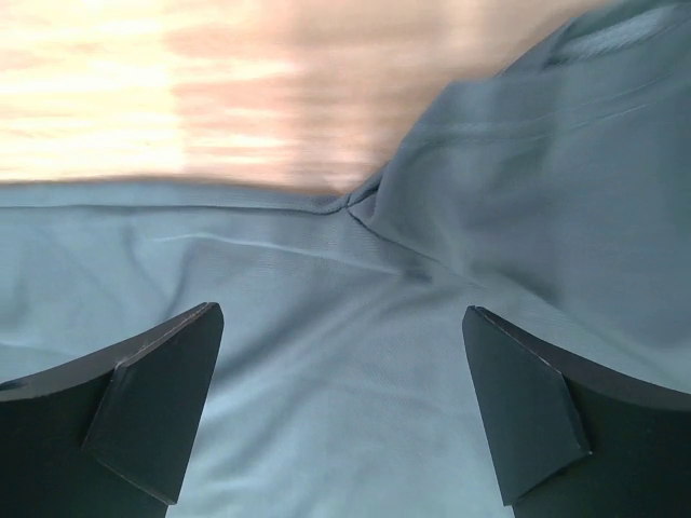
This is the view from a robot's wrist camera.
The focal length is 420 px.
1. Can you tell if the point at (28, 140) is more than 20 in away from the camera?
No
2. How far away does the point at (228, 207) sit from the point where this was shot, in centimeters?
19.8
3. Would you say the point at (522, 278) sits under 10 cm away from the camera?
No
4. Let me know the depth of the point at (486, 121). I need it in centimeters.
15.0
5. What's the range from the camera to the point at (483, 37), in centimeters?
14.2
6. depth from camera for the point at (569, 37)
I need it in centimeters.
13.4
